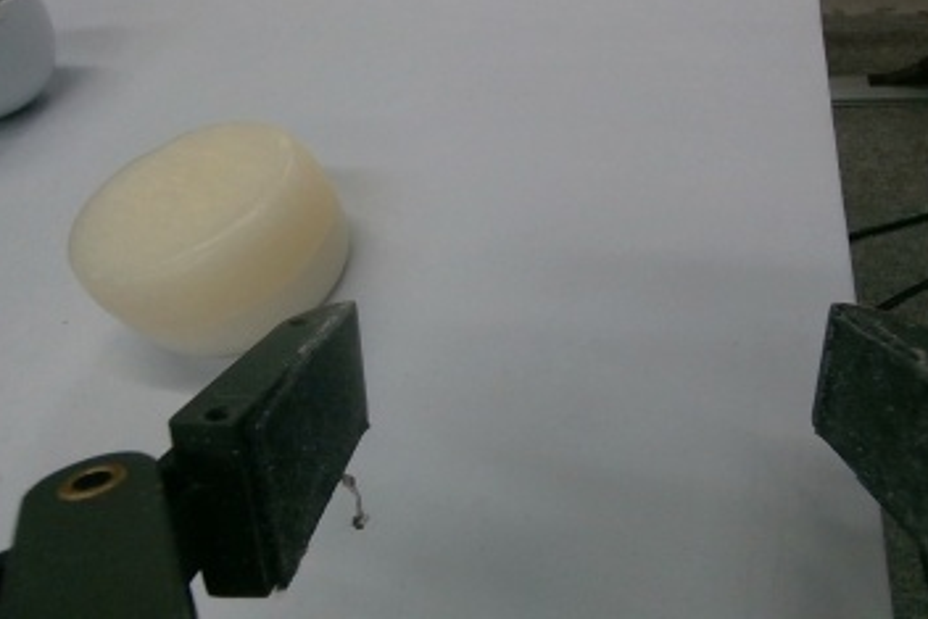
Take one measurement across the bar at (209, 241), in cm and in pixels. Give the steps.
Real size ≈ 6.1 cm
Endpoints: (105, 308), (323, 170)
Apparent size = sqrt((323 - 105)^2 + (308 - 170)^2) = 258 px
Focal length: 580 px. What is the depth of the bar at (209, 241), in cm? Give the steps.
Distance = focal length * real size / apparent size = 580 * 6.1 / 258 = 13.7 cm
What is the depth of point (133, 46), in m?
0.31
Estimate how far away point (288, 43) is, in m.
0.27
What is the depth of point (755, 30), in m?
0.20
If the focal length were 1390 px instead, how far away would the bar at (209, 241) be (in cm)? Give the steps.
Distance = focal length * real size / apparent size = 1390 * 6.1 / 258 = 32.9 cm
